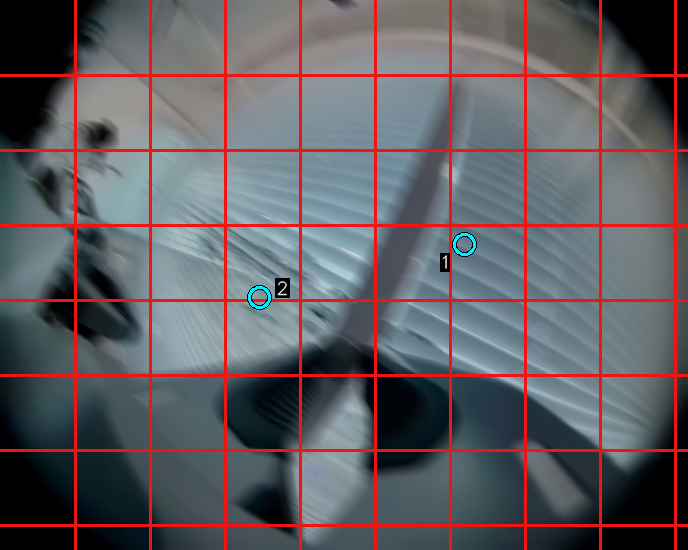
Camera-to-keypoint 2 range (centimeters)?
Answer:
Maybe 19.4 centimeters.
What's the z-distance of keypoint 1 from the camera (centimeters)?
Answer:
Somewhere near 13.4 centimeters.
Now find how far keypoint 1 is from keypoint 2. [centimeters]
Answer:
They're about 23.8 centimeters apart.
